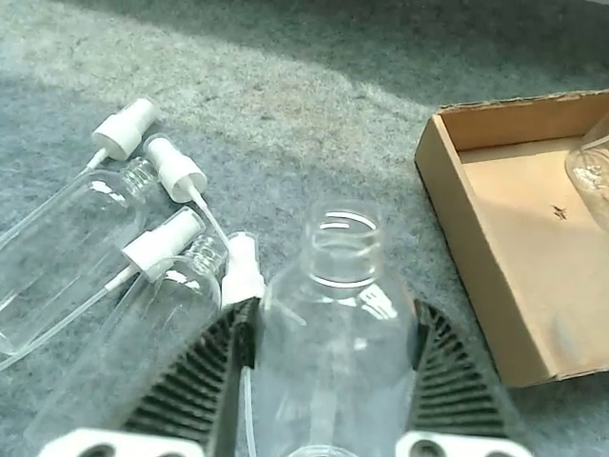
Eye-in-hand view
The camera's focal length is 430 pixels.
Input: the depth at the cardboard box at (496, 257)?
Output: approximately 21.4 centimeters
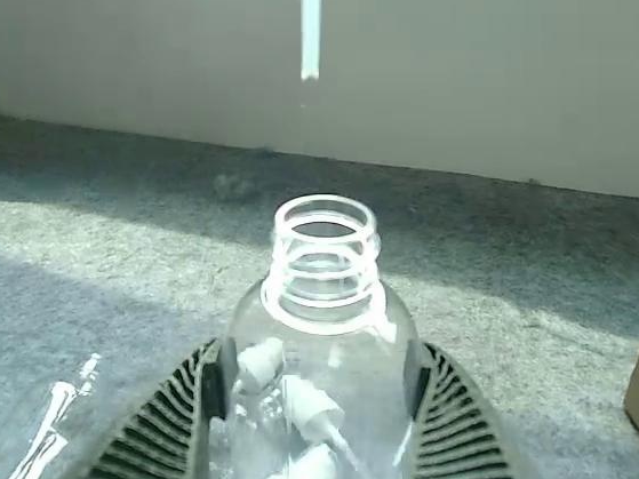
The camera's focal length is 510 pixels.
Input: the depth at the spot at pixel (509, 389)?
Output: approximately 26.5 centimeters
